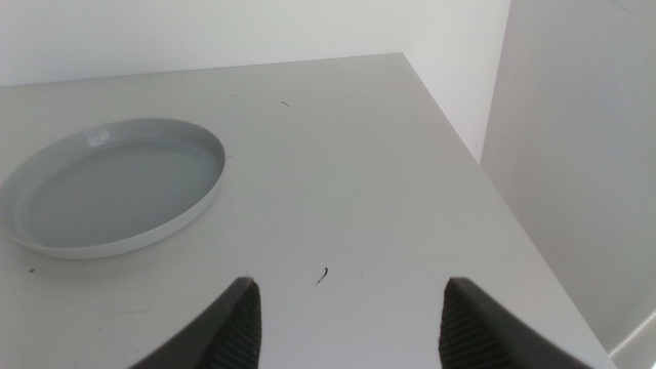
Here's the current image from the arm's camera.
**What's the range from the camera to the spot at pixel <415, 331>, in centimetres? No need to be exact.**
29 cm

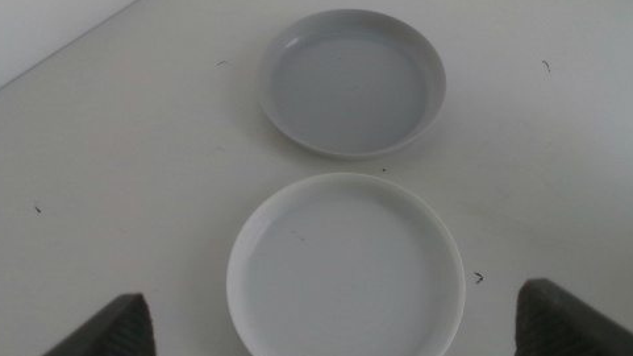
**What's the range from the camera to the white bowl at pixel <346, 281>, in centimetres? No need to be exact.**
49 cm

